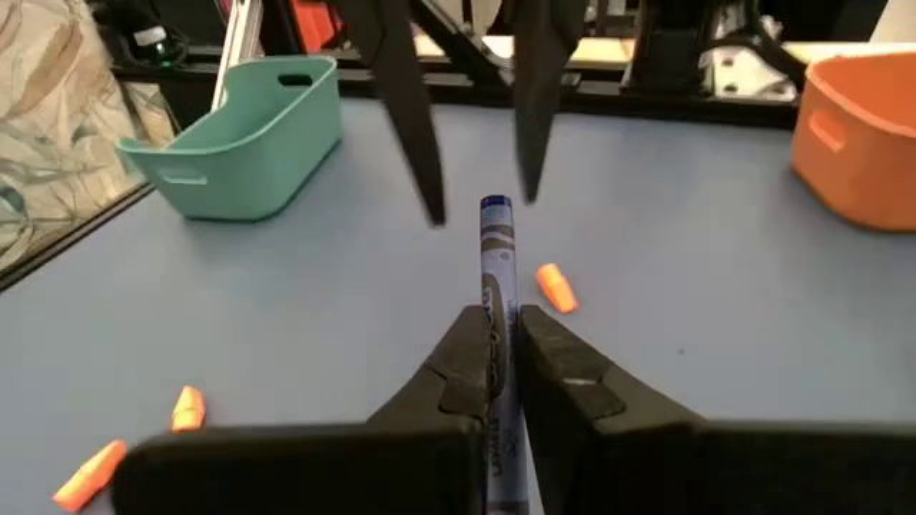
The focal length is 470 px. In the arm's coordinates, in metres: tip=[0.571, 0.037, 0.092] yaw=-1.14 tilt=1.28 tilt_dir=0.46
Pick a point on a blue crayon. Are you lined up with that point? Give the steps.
Blue crayon: at (495, 251)
Spot straight below the gripper: (506, 507)
Offset right in the picture ≈ 0.000 m
Offset up in the picture ≈ 0.013 m
Picture right, in the arm's axes = (cos(yaw), sin(yaw)) = (cos(-1.14), sin(-1.14)) = (0.418, -0.909)
Picture up, in the arm's axes = (-sin(yaw), cos(yaw)) = (0.909, 0.418)
Move = offset right × picture right + offset up × picture up = 0.000 × (0.418, -0.909) + 0.013 × (0.909, 0.418) = (0.012, 0.005) m
New position = tip + move = (0.571, 0.037) + (0.012, 0.005) = (0.583, 0.042) m
Length of the move = √(0.012² + 0.005²) = 0.013 m
Lined up (within 0.02 m)? 0.013 < 0.02, so yes
